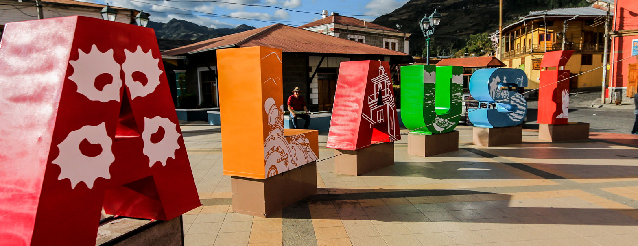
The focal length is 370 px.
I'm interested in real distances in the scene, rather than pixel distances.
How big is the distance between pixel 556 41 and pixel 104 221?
1550 inches

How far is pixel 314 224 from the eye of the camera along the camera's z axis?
4.75 meters

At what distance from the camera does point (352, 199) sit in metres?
5.73

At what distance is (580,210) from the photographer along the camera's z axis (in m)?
4.99

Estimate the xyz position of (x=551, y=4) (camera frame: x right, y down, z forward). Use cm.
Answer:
(3890, -1980, 5928)

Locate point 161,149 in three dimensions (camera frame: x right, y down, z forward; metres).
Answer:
(-1.47, 0.25, 3.48)

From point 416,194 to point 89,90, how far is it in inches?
186

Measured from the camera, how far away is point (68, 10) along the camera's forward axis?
75.1 ft

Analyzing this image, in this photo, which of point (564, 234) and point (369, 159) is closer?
point (564, 234)

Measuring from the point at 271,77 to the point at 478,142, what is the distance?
24.5 feet

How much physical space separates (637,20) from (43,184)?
1210 inches

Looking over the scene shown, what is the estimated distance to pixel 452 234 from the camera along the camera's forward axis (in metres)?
4.32

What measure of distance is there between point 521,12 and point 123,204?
3028 inches

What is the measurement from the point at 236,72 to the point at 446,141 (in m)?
6.15

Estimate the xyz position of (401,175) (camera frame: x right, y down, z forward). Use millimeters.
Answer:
(1627, 1037, 7103)

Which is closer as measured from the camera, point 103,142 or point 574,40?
point 103,142

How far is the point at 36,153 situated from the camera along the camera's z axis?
8.08 ft

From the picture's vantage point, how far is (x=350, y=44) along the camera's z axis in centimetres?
1820

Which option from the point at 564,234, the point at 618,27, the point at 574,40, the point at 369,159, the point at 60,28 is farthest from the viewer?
the point at 574,40

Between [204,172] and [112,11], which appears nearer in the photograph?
[204,172]

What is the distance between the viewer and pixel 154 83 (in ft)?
11.3

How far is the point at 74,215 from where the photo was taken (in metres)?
2.64

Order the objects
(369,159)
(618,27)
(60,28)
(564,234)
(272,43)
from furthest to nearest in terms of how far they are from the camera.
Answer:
(618,27)
(272,43)
(369,159)
(564,234)
(60,28)
